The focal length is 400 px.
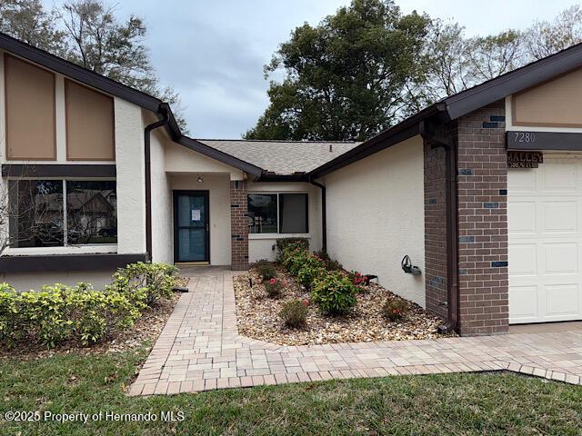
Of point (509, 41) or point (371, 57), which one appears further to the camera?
point (371, 57)

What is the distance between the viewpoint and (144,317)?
6.17 m

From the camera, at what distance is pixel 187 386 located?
3633mm

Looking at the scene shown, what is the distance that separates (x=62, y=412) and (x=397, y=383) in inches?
111

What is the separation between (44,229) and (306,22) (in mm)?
28687

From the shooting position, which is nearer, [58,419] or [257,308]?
[58,419]

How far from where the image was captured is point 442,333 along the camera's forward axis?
5.05m

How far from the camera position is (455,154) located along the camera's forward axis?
5004mm

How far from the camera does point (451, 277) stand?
16.6 feet

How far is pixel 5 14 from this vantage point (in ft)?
62.3

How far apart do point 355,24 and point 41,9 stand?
19929mm

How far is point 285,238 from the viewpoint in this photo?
12406 mm

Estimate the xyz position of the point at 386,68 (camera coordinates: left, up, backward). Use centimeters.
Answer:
(-702, 1105, -2938)

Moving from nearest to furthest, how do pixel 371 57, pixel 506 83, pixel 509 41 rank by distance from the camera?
pixel 506 83 < pixel 509 41 < pixel 371 57

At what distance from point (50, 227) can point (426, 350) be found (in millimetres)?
6670

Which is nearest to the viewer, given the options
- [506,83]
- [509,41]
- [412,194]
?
[506,83]

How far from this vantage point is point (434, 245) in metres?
5.55

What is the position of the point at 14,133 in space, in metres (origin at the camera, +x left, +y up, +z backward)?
(4.96, 1.51, -7.13)

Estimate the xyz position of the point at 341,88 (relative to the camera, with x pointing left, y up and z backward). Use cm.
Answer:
(-370, 951, -2917)

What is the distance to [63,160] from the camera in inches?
285

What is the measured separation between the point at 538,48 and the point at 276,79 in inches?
699

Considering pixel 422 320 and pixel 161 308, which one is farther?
pixel 161 308

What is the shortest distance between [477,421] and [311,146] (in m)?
13.7
